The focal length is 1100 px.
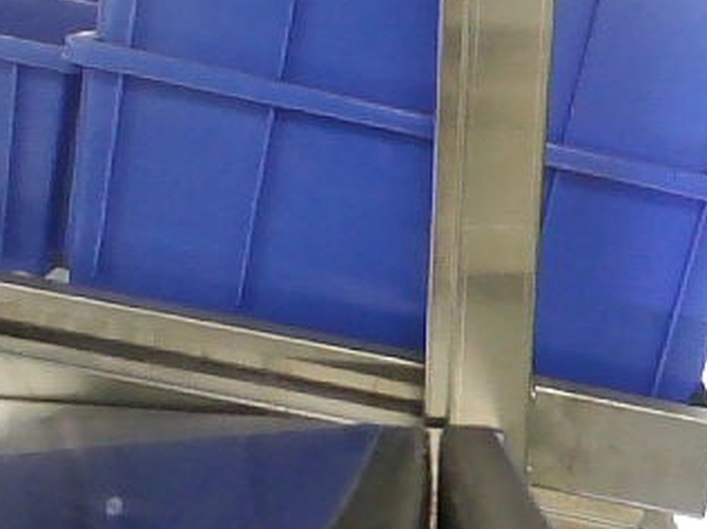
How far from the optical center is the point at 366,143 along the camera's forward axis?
0.722 meters

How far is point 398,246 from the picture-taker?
2.428 ft

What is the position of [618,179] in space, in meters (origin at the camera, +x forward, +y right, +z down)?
(0.697, 0.170, -0.054)

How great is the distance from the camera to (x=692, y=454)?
2.297ft

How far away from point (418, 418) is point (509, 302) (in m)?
0.105

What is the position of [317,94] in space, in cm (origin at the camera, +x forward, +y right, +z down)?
(70.5, -2.2, -10.8)

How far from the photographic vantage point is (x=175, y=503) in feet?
1.866

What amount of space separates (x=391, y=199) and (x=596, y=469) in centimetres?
22.1

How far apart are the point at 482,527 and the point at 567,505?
0.675 meters

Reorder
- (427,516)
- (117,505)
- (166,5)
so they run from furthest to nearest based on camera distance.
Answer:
(166,5), (117,505), (427,516)

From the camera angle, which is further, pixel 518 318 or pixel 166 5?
pixel 166 5

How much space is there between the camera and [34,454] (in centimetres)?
62.2

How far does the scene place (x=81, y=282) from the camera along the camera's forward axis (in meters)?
0.778

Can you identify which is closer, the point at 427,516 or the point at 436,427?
the point at 427,516

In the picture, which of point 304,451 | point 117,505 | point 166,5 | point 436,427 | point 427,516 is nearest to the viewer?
point 427,516

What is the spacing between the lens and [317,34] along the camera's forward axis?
0.712 m

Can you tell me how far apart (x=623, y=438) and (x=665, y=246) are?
12.9cm

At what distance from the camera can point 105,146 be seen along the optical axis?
74.9 cm

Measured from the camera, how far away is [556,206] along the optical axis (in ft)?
2.360

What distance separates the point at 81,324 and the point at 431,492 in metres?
0.647

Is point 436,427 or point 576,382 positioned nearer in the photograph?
point 436,427

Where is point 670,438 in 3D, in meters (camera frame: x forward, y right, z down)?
(0.701, 0.203, 0.112)

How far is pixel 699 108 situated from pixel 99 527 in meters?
0.437
